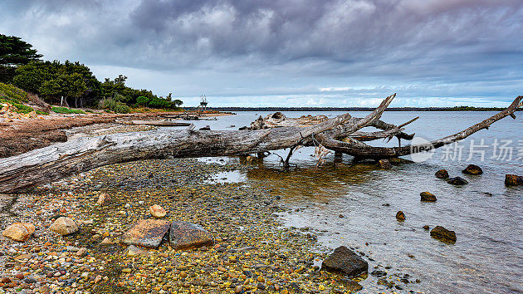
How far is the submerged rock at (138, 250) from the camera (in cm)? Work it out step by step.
Opposite edges: (126, 250), (148, 252)
Real size ≈ 36.5 cm
Size in pixels = √((148 − 126)² + (252 − 250)²) = 22 px
Focal length ≈ 300 px
Depth = focal length × real size ÷ size in pixels = 300 × 36.5 ÷ 22 = 497.7 cm
